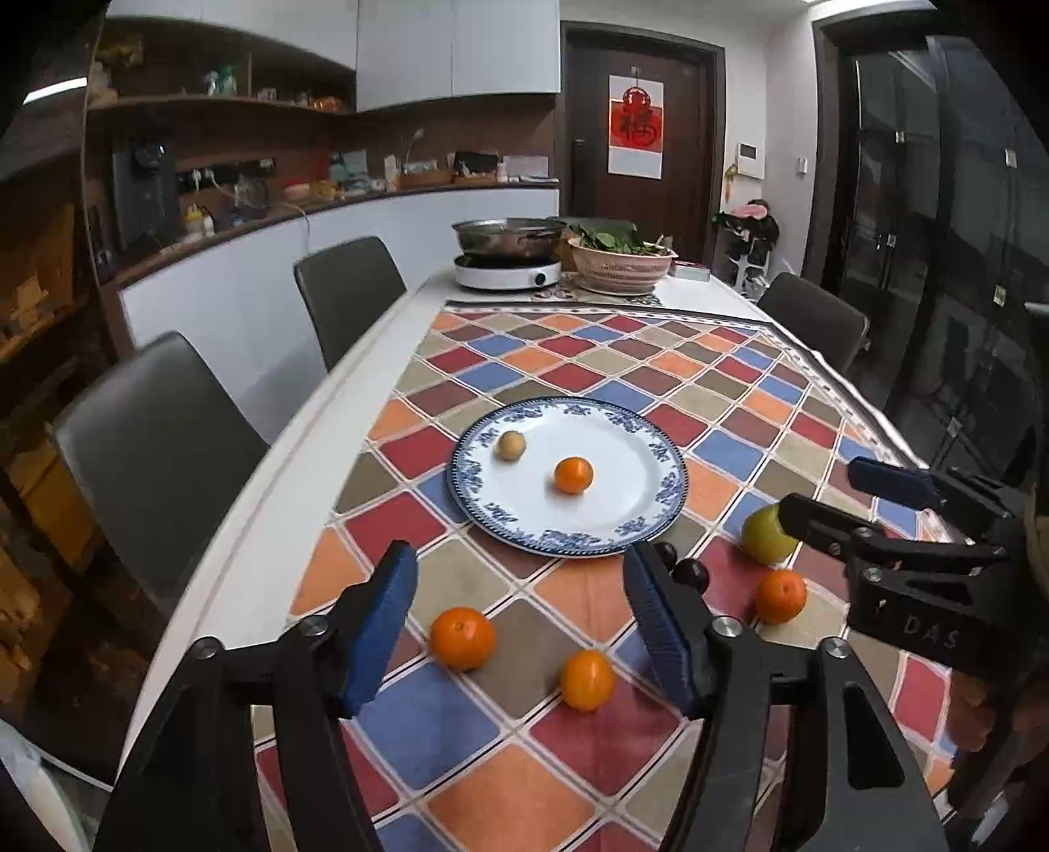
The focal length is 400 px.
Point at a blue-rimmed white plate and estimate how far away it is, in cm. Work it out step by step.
Location: (635, 498)
Endpoints: (447, 469), (687, 485)
Span in the image = √((687 − 447)² + (485 − 469)²) = 241 px
True span ≈ 21.8 cm
Depth = focal length × true span / span in the image = 400 × 21.8 / 241 = 36.2 cm
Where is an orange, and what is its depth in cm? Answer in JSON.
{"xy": [460, 634], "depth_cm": 21.6}
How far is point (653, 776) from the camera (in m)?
0.164
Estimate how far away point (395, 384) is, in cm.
52.1
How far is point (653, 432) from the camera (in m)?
0.407
